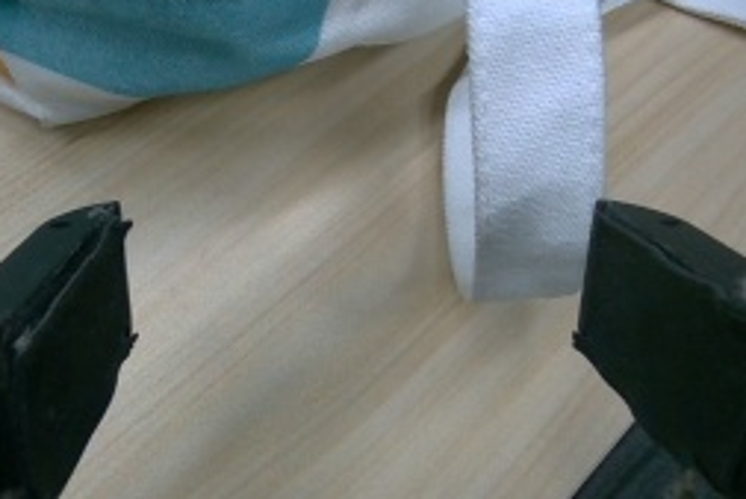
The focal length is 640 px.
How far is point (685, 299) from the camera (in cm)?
7.5
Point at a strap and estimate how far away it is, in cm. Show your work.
Position in the image: (529, 116)
Endpoints: (466, 69), (602, 68)
Span in the image = √((602 − 466)² + (69 − 68)²) = 136 px
Physical span ≈ 2.4 cm
Depth = focal length × physical span / span in the image = 640 × 2.4 / 136 = 11.3 cm
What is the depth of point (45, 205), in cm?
17.2
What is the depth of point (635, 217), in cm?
8.8
